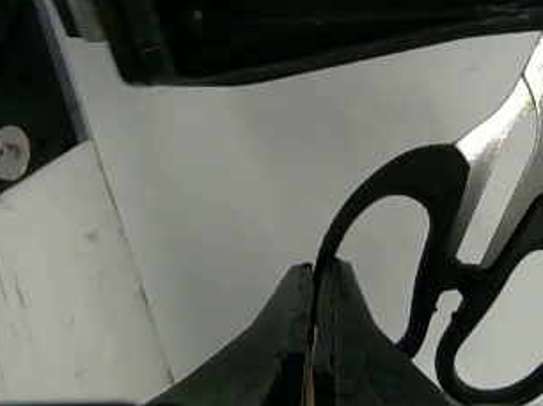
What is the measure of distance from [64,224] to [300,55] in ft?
0.943

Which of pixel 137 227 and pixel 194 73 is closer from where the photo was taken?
pixel 194 73

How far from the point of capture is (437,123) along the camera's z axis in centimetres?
28.4

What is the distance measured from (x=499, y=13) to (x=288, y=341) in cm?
6.5

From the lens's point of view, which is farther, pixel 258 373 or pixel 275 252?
pixel 275 252

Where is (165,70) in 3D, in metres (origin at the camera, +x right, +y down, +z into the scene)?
(-0.017, -0.022, 0.120)

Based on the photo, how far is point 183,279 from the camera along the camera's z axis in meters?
0.343

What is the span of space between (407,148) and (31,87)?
0.719 ft

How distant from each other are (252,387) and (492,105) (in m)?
0.218

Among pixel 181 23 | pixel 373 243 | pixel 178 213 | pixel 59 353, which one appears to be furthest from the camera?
pixel 59 353

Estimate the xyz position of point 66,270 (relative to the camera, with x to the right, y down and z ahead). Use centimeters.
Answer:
(-10.6, 3.5, 37.9)

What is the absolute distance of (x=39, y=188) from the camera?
0.393m

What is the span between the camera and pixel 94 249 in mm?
370

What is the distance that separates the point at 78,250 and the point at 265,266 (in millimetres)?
111

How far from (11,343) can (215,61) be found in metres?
0.323

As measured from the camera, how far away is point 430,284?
14.9cm

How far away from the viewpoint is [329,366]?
0.293 feet

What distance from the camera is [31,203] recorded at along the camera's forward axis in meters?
0.396

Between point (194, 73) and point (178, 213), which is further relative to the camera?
point (178, 213)

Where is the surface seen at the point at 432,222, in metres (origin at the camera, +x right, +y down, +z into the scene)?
(0.034, 0.004, 0.146)

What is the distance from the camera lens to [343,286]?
0.412 feet

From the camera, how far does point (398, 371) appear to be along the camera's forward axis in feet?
0.285

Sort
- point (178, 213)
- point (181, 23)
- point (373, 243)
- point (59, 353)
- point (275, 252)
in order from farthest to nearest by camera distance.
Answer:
point (59, 353) → point (178, 213) → point (275, 252) → point (373, 243) → point (181, 23)
